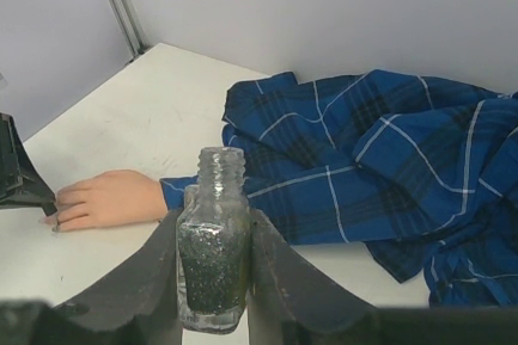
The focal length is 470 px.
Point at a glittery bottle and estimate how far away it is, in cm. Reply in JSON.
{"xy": [213, 223], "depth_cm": 10.9}
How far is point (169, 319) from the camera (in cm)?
10.0
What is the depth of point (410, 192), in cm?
41.6
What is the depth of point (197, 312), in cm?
11.4
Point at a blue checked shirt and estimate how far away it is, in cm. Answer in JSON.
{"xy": [465, 184], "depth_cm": 41.0}
